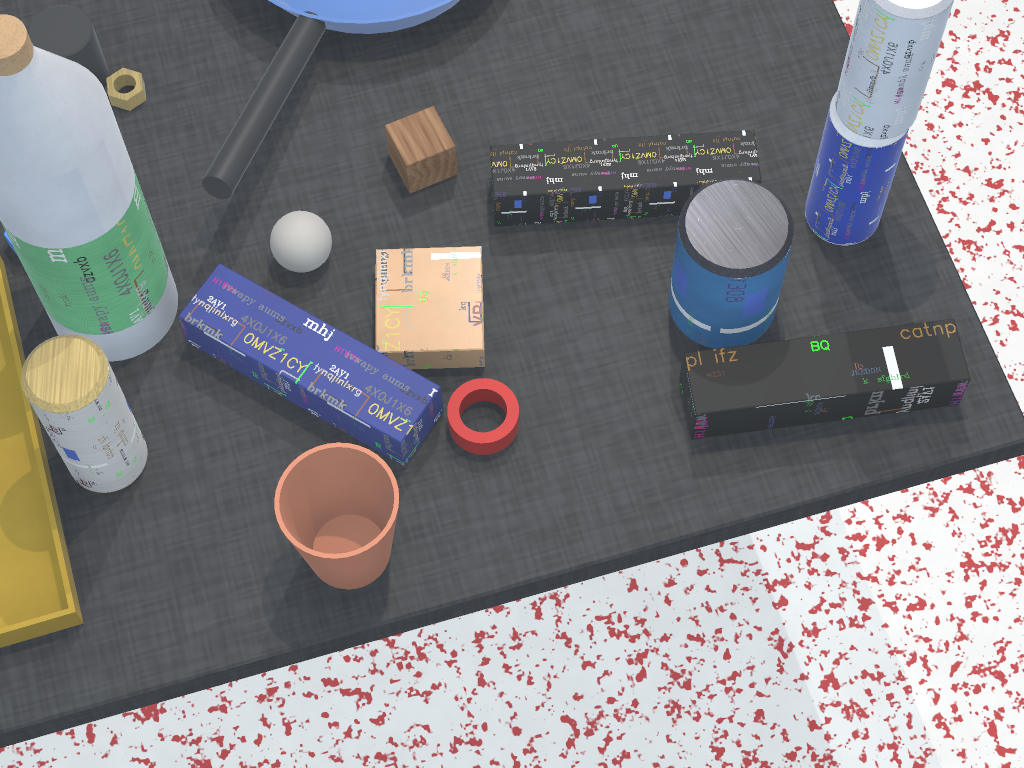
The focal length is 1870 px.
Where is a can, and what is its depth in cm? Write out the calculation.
Position in the image: (729, 262)
Endpoints: (674, 252), (783, 274)
Span in the image = √((783 − 674)² + (274 − 252)²) = 111 px
Actual span ≈ 7.1 cm
Depth = focal length × actual span / span in the image = 1870 × 7.1 / 111 = 119.6 cm
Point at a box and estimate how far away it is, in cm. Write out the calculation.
Position in the image: (430, 307)
Endpoints: (427, 248), (430, 368)
Span in the image = √((430 − 427)² + (368 − 248)²) = 120 px
Actual span ≈ 8.4 cm
Depth = focal length × actual span / span in the image = 1870 × 8.4 / 120 = 130.9 cm
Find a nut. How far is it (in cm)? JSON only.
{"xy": [122, 81], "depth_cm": 138.0}
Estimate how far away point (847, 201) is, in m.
1.262
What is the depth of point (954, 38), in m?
2.301
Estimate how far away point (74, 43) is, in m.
1.332
